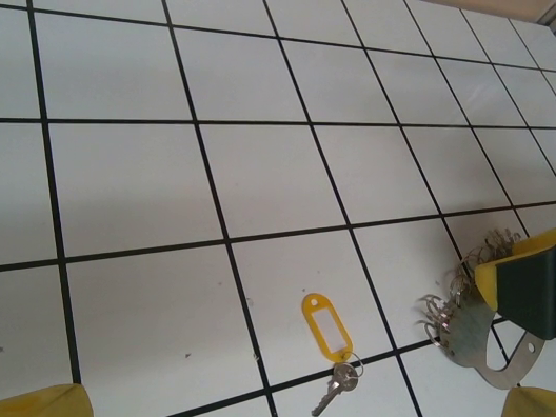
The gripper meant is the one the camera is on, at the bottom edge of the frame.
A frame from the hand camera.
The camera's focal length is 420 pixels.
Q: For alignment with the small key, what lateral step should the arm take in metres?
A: right 0.034
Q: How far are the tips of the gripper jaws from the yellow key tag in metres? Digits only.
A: 0.188
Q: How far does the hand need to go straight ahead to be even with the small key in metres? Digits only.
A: 0.139
